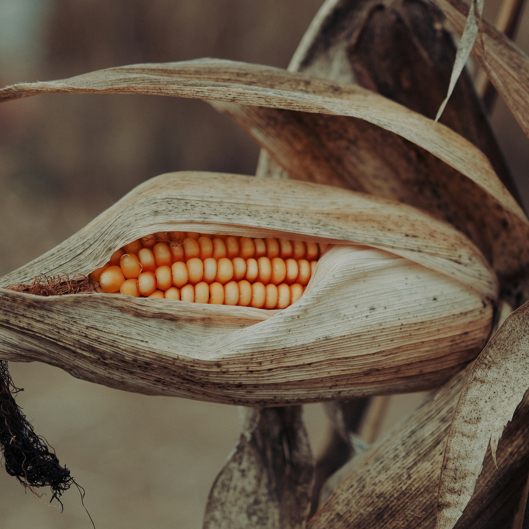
The dark corn silk tassel lies at roughly 226mm from the camera.
In this image, the depth of the corn cob is roughly 237mm.
